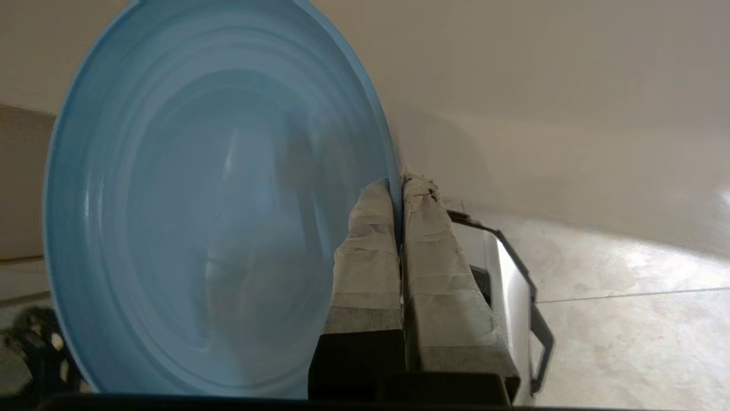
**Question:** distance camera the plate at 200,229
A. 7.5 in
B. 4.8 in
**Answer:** A. 7.5 in

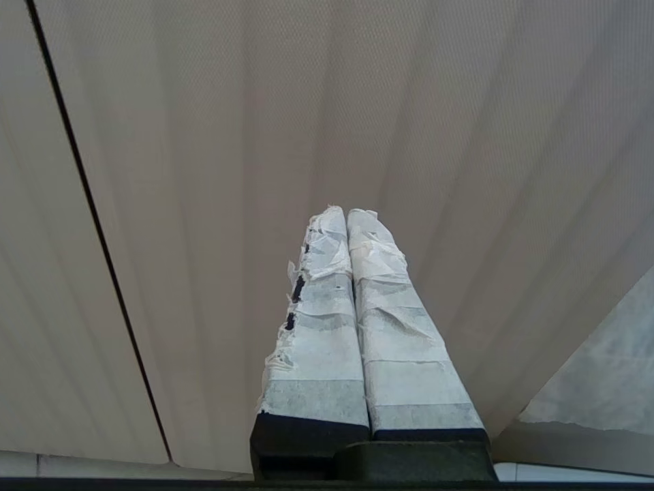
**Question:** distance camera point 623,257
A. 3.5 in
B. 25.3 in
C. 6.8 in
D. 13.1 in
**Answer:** D. 13.1 in

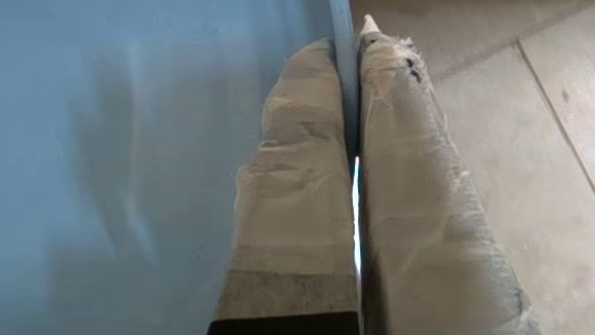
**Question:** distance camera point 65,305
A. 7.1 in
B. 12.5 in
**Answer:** A. 7.1 in

